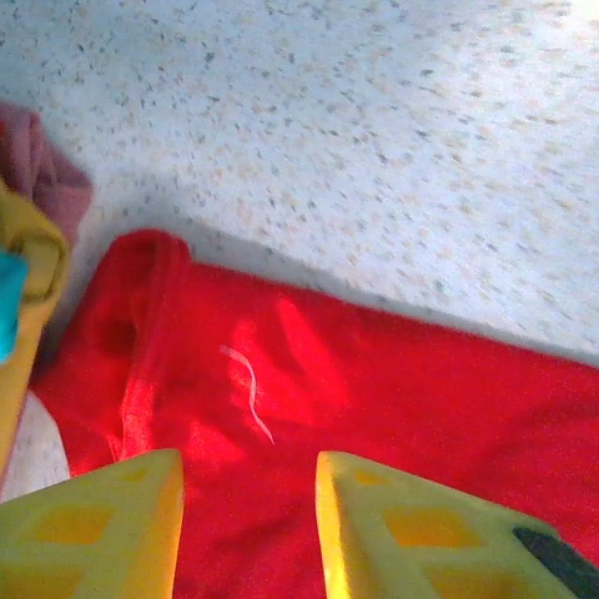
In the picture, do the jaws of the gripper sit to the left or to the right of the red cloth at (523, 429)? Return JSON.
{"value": "left"}
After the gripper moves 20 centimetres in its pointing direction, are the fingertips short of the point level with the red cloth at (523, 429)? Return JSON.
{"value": false}
